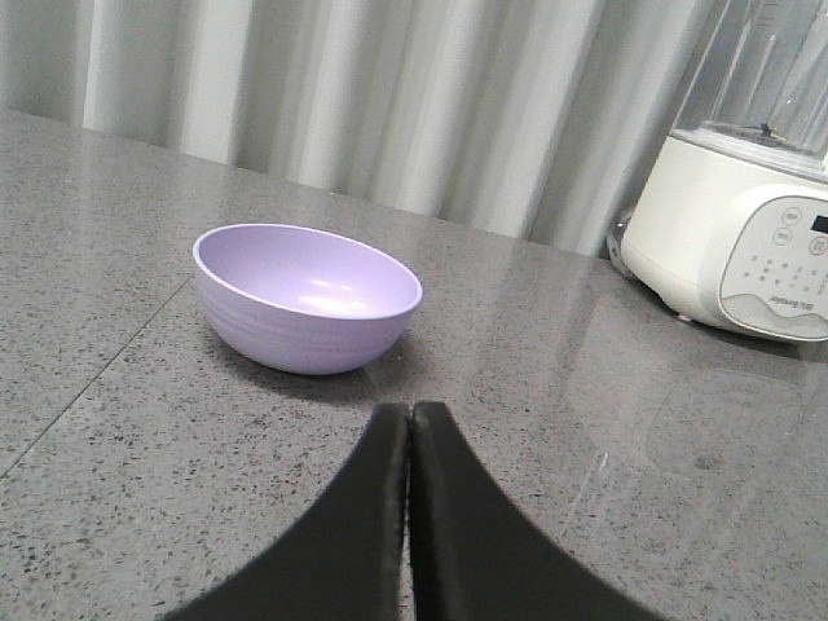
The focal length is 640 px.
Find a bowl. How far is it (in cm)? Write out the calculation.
Location: (315, 326)
Edges: (196, 281), (407, 319)
Span in pixels = √((407 - 196)² + (319 - 281)²) = 214 px
Real span ≈ 11.7 cm
Depth = focal length · real span / span in pixels = 640 · 11.7 / 214 = 35.0 cm
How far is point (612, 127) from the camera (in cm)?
80.6
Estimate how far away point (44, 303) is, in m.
0.39
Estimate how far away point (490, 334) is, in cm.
51.5
